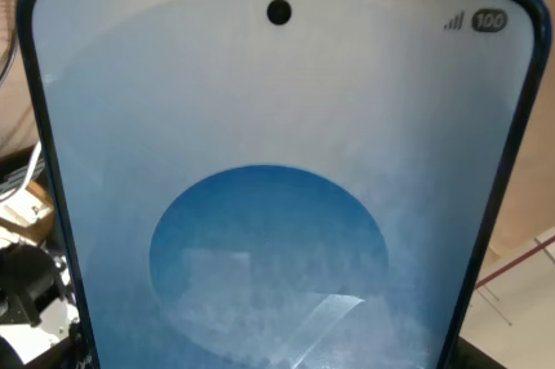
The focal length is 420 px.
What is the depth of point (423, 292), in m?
0.081
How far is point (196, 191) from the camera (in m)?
0.075
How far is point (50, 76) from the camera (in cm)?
6.7
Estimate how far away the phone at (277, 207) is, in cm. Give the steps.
Real size ≈ 7.9 cm
Edges: (57, 207), (497, 207)
Size in the image = 497 - 57 = 440 px
Depth = focal length · real size / size in the image = 420 · 7.9 / 440 = 7.5 cm
